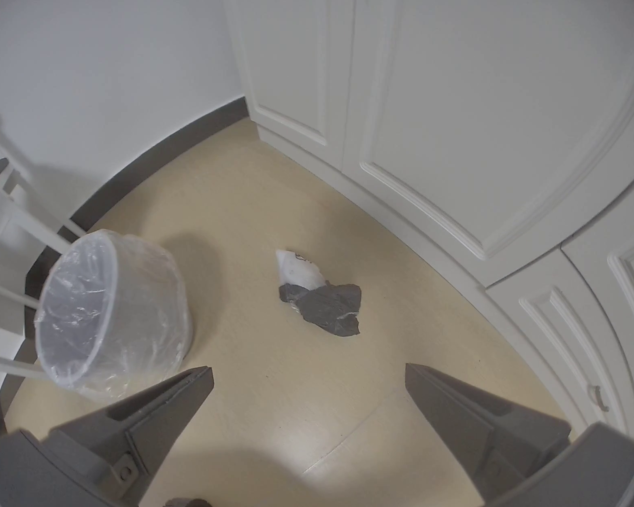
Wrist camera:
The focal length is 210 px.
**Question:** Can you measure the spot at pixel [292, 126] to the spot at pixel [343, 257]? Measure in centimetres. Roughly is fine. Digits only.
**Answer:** 36

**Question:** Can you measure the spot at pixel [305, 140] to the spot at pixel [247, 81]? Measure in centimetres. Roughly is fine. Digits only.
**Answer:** 26

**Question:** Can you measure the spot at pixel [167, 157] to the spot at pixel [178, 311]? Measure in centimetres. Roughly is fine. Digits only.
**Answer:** 70

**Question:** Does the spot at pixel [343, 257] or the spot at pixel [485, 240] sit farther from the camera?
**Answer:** spot at pixel [343, 257]

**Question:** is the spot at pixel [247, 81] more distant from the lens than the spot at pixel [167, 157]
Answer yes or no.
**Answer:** No.

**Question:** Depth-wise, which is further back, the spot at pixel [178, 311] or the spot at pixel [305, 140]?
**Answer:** spot at pixel [305, 140]

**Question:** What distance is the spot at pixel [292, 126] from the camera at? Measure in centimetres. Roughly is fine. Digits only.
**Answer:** 50

